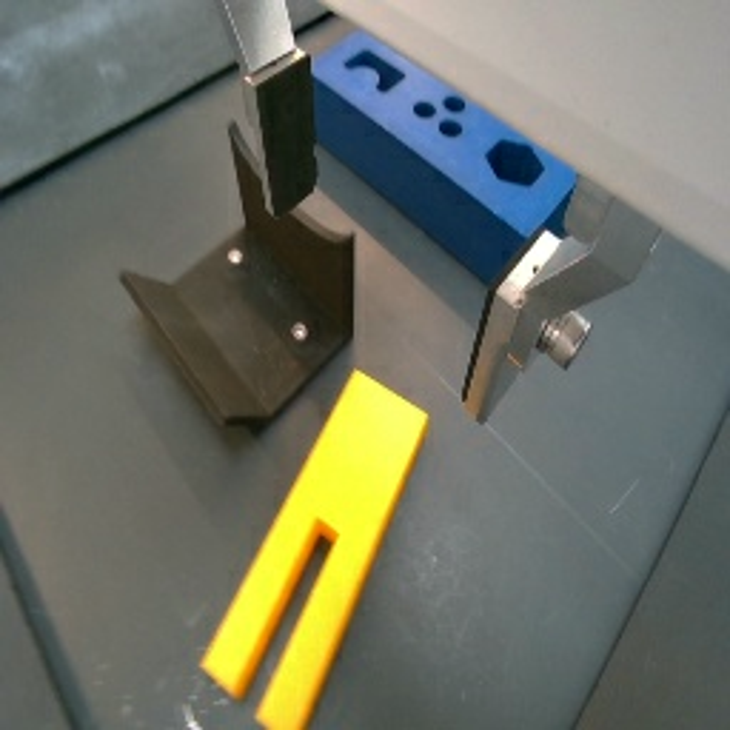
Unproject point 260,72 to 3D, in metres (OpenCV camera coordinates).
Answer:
(-0.030, -0.069, 0.140)

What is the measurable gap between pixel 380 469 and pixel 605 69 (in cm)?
21.0

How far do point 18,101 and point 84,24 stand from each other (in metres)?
0.079

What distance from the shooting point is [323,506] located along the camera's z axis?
24.5 centimetres

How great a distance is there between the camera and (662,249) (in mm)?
365

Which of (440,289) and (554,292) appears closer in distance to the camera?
(554,292)

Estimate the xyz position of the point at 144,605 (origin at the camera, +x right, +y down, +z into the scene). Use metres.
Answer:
(-0.116, 0.099, 0.240)

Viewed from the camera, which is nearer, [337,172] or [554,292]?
[554,292]

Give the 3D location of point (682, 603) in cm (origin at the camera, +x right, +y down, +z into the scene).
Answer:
(16.5, 9.1, 22.3)

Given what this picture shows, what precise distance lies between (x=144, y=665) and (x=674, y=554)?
0.945 ft

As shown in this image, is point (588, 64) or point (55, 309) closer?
point (588, 64)

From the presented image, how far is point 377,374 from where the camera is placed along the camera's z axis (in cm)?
30.7

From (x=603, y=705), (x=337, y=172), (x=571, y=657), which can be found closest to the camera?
(x=603, y=705)

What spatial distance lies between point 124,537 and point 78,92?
318 millimetres

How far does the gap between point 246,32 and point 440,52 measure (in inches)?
3.19

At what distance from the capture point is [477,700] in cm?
22.3

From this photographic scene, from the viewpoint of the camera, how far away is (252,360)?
0.992 ft

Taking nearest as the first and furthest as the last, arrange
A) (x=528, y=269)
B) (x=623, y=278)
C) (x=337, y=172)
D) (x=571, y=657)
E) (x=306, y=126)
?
(x=623, y=278)
(x=528, y=269)
(x=306, y=126)
(x=571, y=657)
(x=337, y=172)

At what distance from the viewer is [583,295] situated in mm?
103

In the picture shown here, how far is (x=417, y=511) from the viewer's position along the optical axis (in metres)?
0.265

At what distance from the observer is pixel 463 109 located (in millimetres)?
360

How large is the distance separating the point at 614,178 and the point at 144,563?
0.265 metres

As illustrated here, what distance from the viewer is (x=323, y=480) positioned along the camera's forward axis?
252mm
